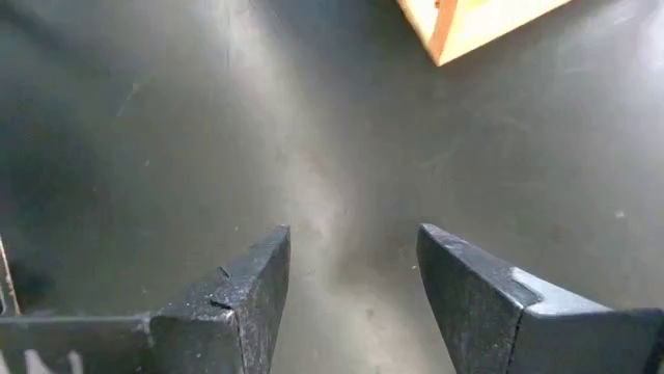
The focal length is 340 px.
Q1. What's the length of the vector from the spot at pixel (360, 247) to the spot at pixel (637, 204), in cm? Roughly is fine. Just the number.
A1. 21

Q2. What's nearer the camera in this picture, the spot at pixel (38, 47) or the spot at pixel (360, 247)?
A2. spot at pixel (360, 247)

Q3. Depth to the spot at pixel (126, 130), please. Report lengths in cm. Roughly is fine. Just the number.
A3. 34

Q4. What's the distance to the spot at pixel (297, 150) from the camera position, in cm? Roughly is fine. Just the number.
A4. 31

Q5. Could you figure out which of the spot at pixel (55, 195) and the spot at pixel (637, 204) is farther away?
A5. spot at pixel (55, 195)

